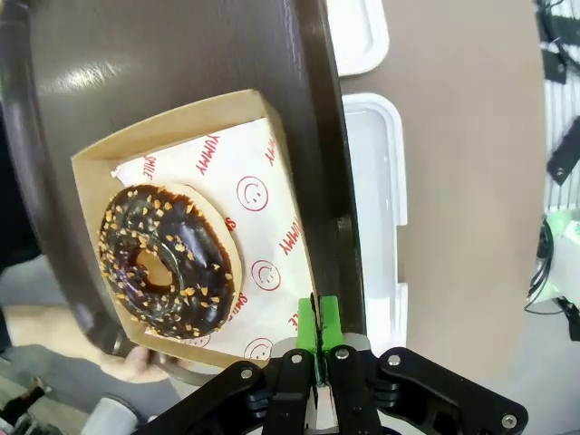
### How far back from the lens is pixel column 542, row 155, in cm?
39.8

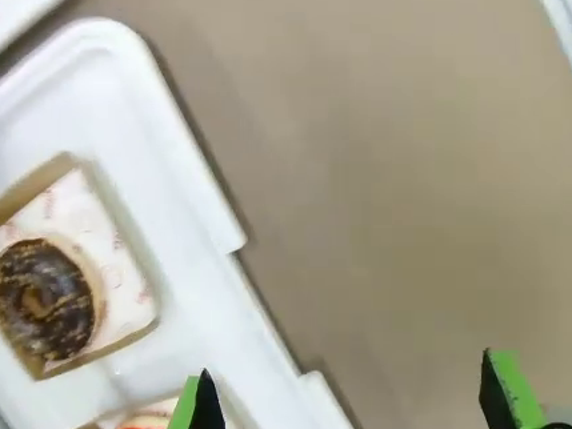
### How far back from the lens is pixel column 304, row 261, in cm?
28.6

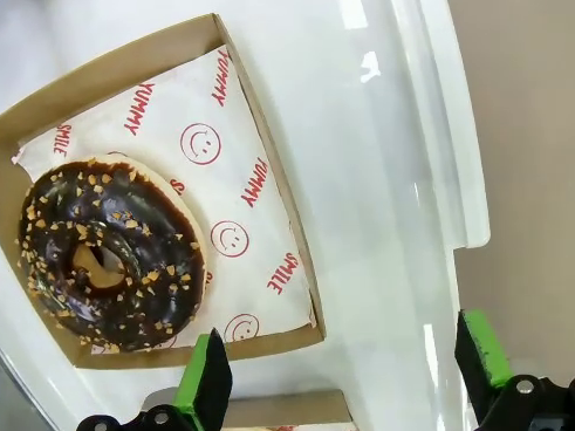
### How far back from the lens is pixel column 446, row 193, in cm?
17.7

